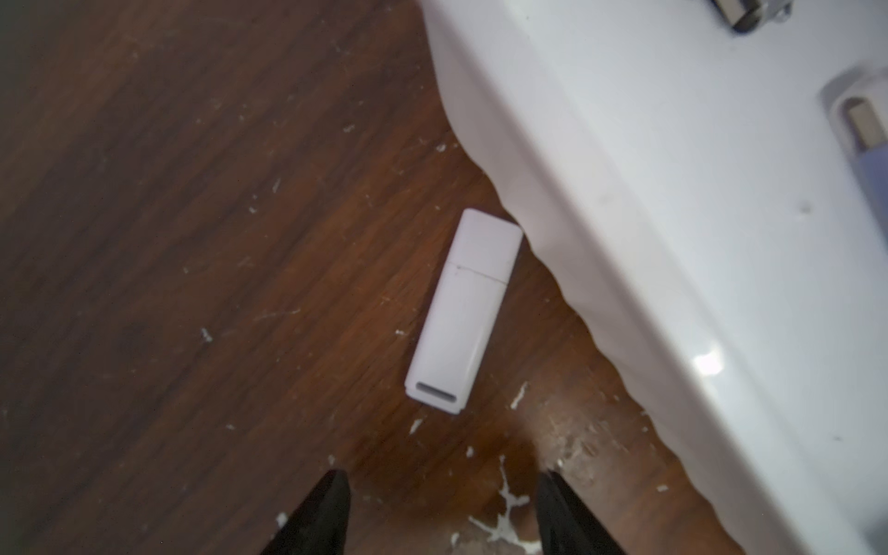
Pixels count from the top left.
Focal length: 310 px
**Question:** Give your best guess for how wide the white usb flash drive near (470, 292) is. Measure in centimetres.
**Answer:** Around 2.0 cm

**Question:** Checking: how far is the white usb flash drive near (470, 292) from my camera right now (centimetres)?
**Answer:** Around 9.6 cm

